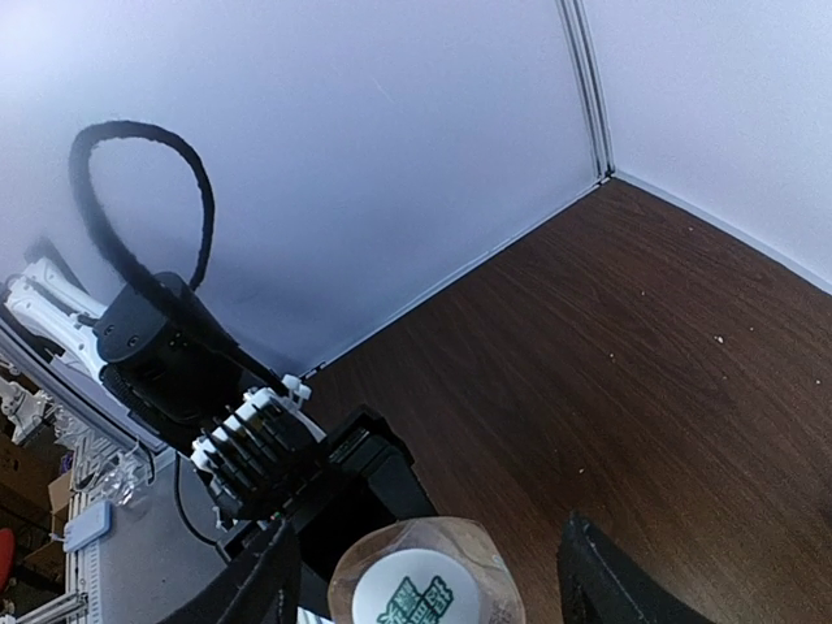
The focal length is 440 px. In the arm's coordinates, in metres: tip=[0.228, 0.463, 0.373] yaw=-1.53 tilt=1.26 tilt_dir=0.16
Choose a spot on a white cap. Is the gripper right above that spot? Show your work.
White cap: pixel (414, 585)
Going straight down, the gripper lands at: (429, 545)
Gap right in the picture ≈ -0.002 m
Gap up in the picture ≈ -0.011 m
Picture right, in the arm's axes = (cos(yaw), sin(yaw)) = (cos(-1.53), sin(-1.53)) = (0.041, -0.999)
Picture up, in the arm's axes = (-sin(yaw), cos(yaw)) = (0.999, 0.041)
Move = gap right × picture right + gap up × picture up = -0.002 × (0.041, -0.999) + (-0.011) × (0.999, 0.041) = (-0.011, 0.002) m
New position = tip + move = (0.228, 0.463) + (-0.011, 0.002) = (0.217, 0.465) m
Length of the move = √((-0.011)² + 0.002²) = 0.011 m
Lined up (within 0.02 m)? 0.011 < 0.02, so yes
